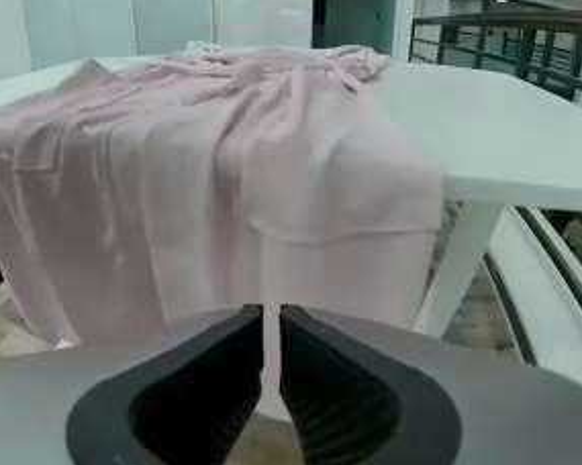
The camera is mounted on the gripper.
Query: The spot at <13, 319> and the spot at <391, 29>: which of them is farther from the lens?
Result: spot at <391, 29>
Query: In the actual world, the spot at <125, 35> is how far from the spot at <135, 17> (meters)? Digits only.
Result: 0.29
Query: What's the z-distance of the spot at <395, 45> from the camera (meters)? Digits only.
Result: 2.60
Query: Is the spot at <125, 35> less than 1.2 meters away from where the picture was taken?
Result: No
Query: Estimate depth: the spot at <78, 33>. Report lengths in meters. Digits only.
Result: 2.95
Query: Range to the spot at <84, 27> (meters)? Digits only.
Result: 2.90
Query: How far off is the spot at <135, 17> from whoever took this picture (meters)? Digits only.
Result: 2.76
